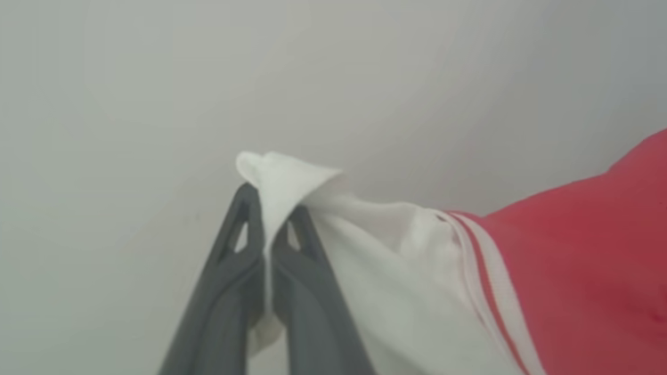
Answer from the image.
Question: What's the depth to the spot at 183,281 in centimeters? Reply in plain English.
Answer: In camera coordinates, the spot at 183,281 has a depth of 42.2 centimetres.

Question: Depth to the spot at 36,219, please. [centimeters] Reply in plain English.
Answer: Relative to the camera, the spot at 36,219 sits at a depth of 34.2 centimetres.

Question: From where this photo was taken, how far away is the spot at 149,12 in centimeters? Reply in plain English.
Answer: In camera coordinates, the spot at 149,12 has a depth of 32.5 centimetres.

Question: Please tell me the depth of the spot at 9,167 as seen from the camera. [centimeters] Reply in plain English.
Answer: Seen from the camera, the spot at 9,167 lies at a depth of 31.7 centimetres.

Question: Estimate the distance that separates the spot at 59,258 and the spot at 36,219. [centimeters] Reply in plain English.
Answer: The distance separating the spot at 59,258 and the spot at 36,219 is roughly 4.3 centimetres.

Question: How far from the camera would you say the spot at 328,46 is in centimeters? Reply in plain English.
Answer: The estimated depth of the spot at 328,46 from the camera is 39.4 centimetres.

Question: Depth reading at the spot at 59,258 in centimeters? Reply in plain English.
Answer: The depth at the spot at 59,258 is 36.4 centimetres.

